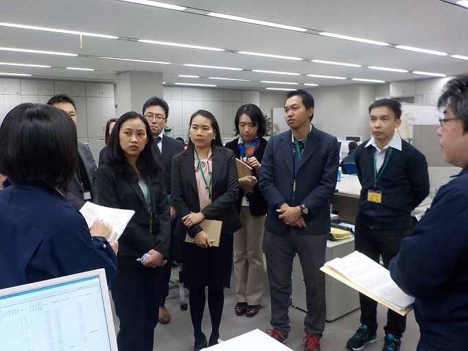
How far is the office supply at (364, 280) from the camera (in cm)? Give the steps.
Opposite edges: (327, 262), (411, 309)
True span ≈ 34.2 cm
Span in the image = √((411 − 327)² + (309 − 262)²) = 96 px
Focal length ≈ 410 px
Depth = focal length × true span / span in the image = 410 × 34.2 / 96 = 146.1 cm
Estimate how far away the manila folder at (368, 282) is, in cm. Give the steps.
Opposite edges: (326, 262), (410, 309)
True span ≈ 34.2 cm
Span in the image = √((410 − 326)² + (309 − 262)²) = 96 px
Depth = focal length × true span / span in the image = 410 × 34.2 / 96 = 146.1 cm
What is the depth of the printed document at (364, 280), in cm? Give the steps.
Opposite edges: (326, 262), (410, 308)
True span ≈ 34.2 cm
Span in the image = √((410 − 326)² + (308 − 262)²) = 96 px
Depth = focal length × true span / span in the image = 410 × 34.2 / 96 = 146.1 cm
